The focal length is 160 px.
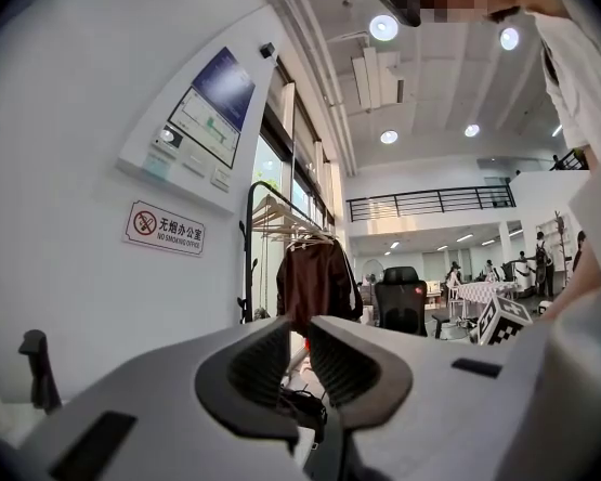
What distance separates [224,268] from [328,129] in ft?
13.554

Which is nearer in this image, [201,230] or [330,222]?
[201,230]

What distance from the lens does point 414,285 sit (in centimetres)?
138.7

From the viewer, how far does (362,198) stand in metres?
5.175

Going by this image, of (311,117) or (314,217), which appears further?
(311,117)

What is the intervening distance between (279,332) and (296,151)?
2.244 meters

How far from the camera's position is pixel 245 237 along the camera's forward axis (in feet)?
2.034

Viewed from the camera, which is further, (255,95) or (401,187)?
(401,187)

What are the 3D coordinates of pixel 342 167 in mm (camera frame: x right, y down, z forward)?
(1371, -2375, 4923)

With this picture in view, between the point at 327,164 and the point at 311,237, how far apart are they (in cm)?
411.7

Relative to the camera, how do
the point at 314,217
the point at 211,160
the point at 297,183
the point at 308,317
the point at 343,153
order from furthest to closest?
the point at 343,153
the point at 314,217
the point at 297,183
the point at 308,317
the point at 211,160

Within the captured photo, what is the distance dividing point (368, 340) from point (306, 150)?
12.351ft

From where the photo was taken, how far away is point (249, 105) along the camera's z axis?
0.702 m

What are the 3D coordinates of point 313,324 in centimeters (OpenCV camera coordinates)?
(0.8, 5.5, 9.9)

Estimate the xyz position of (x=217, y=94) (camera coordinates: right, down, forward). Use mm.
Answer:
(-345, -603, 491)

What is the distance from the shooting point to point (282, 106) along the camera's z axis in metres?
2.155

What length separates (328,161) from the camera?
4611 mm

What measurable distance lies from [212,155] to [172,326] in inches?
22.63

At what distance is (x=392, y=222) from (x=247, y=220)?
5146mm

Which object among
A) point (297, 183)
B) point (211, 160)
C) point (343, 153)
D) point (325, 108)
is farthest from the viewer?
point (343, 153)

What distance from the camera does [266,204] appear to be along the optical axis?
785mm

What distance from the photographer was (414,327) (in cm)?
128.6

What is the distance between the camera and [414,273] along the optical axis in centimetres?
142.5
